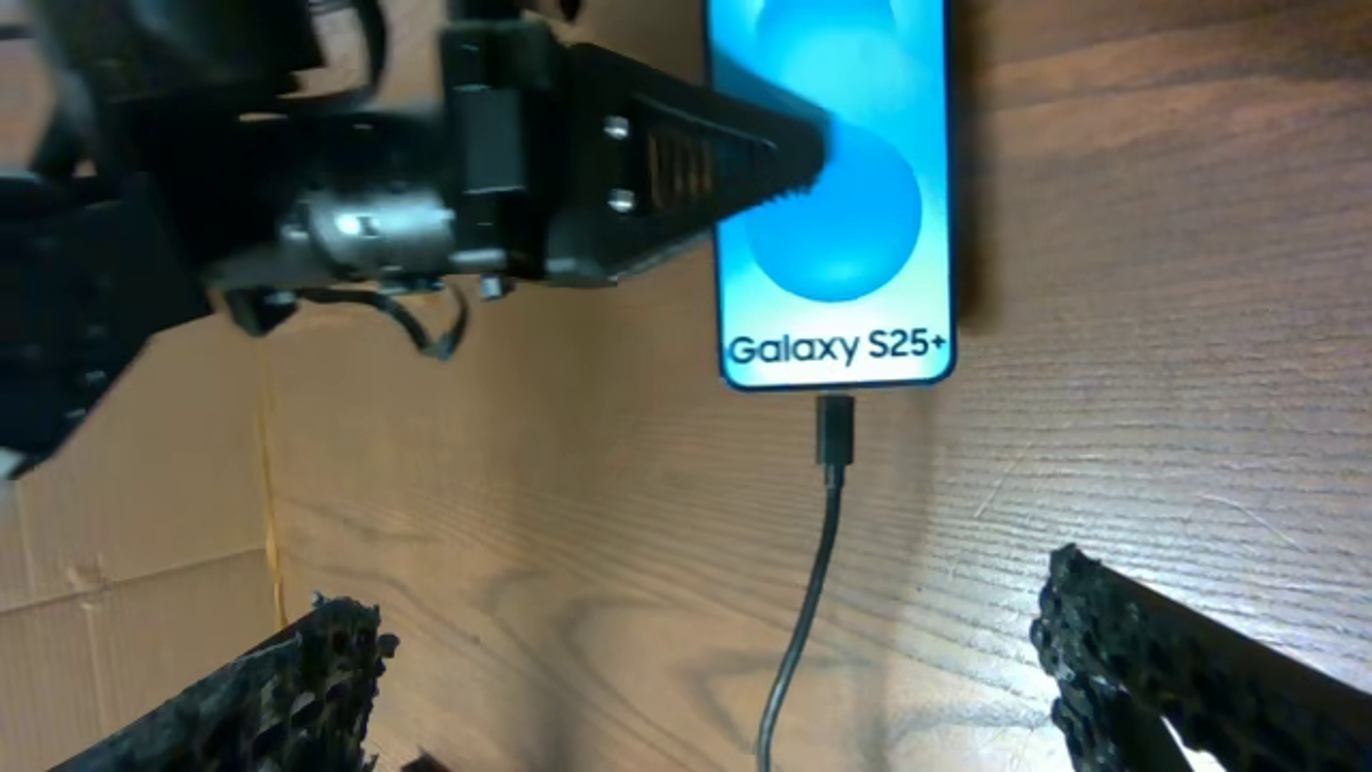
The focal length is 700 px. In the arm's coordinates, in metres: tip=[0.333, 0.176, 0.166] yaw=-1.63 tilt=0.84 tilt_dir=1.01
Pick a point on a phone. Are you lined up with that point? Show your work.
Phone: pixel (837, 256)
Where the gripper would land if lowered straight down: (1068, 469)
Gap right in the picture ≈ -0.054 m
Gap up in the picture ≈ 0.068 m
Picture right, in the arm's axes = (cos(yaw), sin(yaw)) = (cos(-1.63), sin(-1.63)) = (-0.059, -0.998)
Picture up, in the arm's axes = (-sin(yaw), cos(yaw)) = (0.998, -0.059)
Move = gap right × picture right + gap up × picture up = -0.054 × (-0.059, -0.998) + 0.068 × (0.998, -0.059) = (0.071, 0.050) m
Goal = tip + move = (0.333, 0.176) + (0.071, 0.050) = (0.404, 0.226) m
Length of the move = √(0.071² + 0.050²) = 0.087 m
Lined up (within 0.02 m)? 0.087 ≥ 0.02, so no
